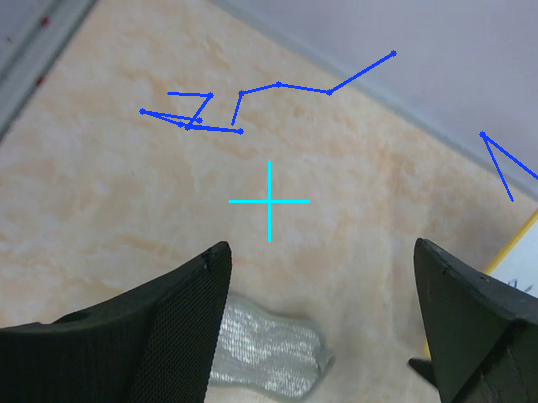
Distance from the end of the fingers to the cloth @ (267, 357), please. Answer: Close to 29.8cm.
